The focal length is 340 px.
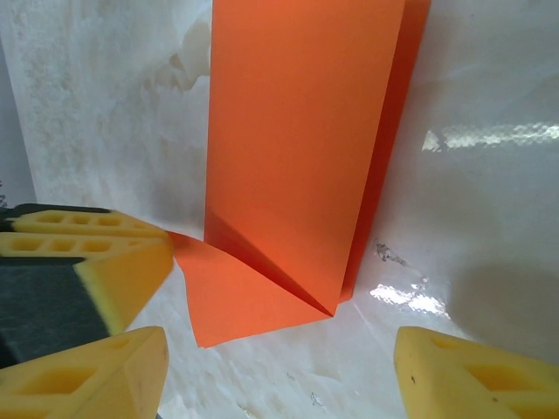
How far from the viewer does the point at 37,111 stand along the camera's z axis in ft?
1.368

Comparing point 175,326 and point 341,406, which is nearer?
point 341,406

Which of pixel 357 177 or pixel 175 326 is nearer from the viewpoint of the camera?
pixel 357 177

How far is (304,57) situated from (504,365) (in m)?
0.103

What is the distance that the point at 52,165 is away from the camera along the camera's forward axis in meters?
0.417

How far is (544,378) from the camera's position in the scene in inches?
2.47

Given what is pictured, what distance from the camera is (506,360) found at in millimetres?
69

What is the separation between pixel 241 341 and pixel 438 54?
0.521ft

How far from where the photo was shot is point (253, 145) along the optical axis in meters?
0.143

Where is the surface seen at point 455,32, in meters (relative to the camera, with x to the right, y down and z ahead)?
(0.044, -0.045, 0.085)

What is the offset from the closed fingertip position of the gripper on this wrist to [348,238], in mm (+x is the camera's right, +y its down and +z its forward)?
(23, -27, 22)

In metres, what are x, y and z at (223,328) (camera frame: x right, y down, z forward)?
(-0.030, 0.061, 0.180)

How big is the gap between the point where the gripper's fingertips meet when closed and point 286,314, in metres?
0.050

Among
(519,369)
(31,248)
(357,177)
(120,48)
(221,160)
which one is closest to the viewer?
(519,369)

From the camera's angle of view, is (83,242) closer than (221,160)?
Yes

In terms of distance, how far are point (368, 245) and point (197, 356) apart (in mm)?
162

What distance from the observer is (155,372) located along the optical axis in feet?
0.282

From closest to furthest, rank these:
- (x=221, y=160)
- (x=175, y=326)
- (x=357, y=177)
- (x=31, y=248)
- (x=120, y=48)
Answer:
(x=357, y=177), (x=31, y=248), (x=221, y=160), (x=120, y=48), (x=175, y=326)

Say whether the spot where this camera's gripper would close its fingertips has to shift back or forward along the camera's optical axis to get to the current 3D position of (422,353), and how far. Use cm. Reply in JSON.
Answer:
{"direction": "back", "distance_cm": 1.7}

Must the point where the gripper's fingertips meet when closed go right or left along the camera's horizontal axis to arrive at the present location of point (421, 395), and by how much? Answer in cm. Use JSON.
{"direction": "right", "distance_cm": 3.1}

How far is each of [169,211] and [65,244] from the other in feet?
0.272

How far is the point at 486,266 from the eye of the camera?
0.090 meters

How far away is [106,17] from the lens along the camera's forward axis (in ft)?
0.745

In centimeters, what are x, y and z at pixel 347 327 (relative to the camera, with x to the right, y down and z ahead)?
(2.5, 4.3, 12.9)

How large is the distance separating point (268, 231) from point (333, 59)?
7.1 cm

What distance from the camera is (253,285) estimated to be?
154 millimetres

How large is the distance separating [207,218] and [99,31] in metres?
0.170
